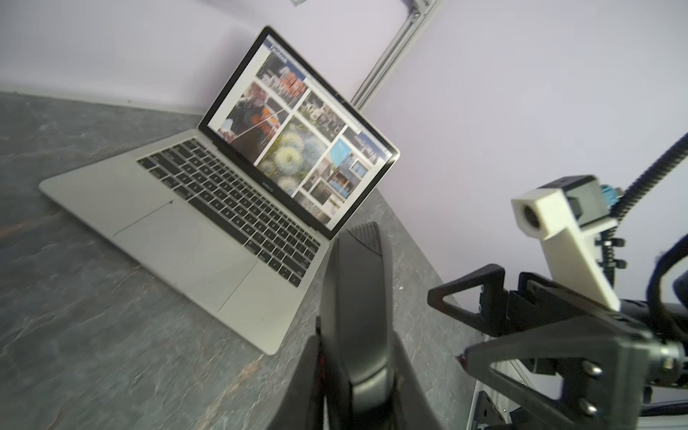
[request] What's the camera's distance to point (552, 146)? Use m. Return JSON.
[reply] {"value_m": 0.544}
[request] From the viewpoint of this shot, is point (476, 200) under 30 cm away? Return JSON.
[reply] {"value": false}
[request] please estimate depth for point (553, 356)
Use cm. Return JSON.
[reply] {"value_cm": 12.5}
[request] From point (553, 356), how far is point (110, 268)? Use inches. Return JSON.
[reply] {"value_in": 14.9}
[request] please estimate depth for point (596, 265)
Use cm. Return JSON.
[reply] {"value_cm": 15.5}
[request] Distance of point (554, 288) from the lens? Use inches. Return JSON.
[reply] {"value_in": 7.0}
